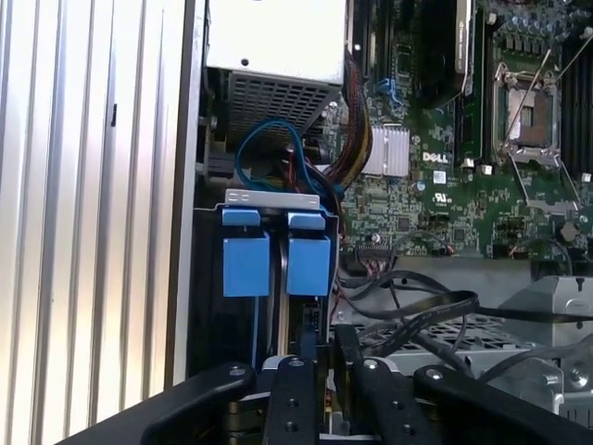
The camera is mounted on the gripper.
Taking depth into account, what's the distance between the disk seen at column 308, row 266 and pixel column 415, row 218, in mm?
193 mm
depth of pixel column 357, row 321 relative to the disk seen at column 308, row 266, how much more
In mm, please.
149 mm
Out of pixel column 65, row 175 and pixel column 578, row 168, which one is the farther away?
pixel column 578, row 168
What's the range from the camera to pixel column 66, row 125, in mm?
294 mm
Distance of pixel column 218, row 131 from the lens, in mm?
191 mm
Distance, pixel column 578, row 168 to pixel column 66, row 125, in mm?
474 mm
I'd like the distance from the camera to pixel column 410, row 130. In mm, please.
333 mm
What is the distance between the camera and pixel column 415, row 218, in mm?
333 mm
